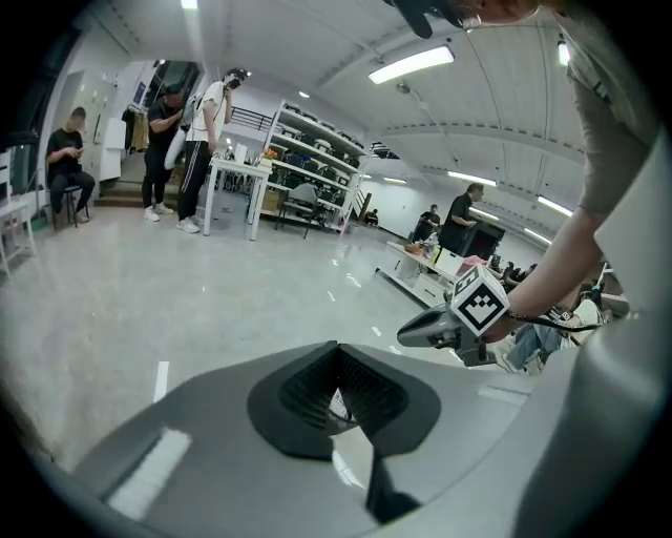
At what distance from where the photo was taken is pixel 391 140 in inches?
136.14

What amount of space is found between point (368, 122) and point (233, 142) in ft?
21.915

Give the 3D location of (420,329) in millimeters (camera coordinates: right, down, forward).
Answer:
(145, 110, 238)

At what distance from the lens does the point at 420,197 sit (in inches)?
192.25

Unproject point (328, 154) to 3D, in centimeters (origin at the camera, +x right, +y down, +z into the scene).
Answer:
(-11.9, -203.2, 259.4)

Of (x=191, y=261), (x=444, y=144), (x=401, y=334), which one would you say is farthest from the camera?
(x=444, y=144)

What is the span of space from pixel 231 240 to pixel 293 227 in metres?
1.481

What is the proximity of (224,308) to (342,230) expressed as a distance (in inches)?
124.88

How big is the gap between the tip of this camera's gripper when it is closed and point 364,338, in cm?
92.4

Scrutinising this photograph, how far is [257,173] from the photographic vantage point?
1.389 metres

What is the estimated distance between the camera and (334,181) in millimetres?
2924

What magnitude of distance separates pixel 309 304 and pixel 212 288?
63.1 cm

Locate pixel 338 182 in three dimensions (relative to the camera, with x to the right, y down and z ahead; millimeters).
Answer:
(84, -1707, 3067)

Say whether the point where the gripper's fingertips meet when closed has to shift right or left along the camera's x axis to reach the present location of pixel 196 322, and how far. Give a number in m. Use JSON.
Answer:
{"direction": "left", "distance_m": 0.665}

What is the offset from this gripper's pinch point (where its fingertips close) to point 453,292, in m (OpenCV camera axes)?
(0.186, -0.007, 0.112)

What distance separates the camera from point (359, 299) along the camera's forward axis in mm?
1343

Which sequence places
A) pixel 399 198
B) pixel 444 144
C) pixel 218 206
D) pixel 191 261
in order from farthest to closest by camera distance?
pixel 399 198
pixel 444 144
pixel 218 206
pixel 191 261

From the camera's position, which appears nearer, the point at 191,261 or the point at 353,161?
the point at 191,261

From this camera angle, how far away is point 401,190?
5.255m

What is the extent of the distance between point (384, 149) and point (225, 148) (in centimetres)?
726.5

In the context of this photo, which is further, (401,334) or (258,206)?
(258,206)

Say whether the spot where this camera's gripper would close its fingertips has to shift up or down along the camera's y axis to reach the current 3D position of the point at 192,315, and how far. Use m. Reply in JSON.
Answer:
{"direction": "down", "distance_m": 0.201}

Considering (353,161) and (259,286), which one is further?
(353,161)

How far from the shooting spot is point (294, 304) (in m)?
1.004

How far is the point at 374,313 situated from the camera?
1.223 m

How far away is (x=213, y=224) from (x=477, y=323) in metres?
2.459

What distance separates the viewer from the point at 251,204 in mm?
2169
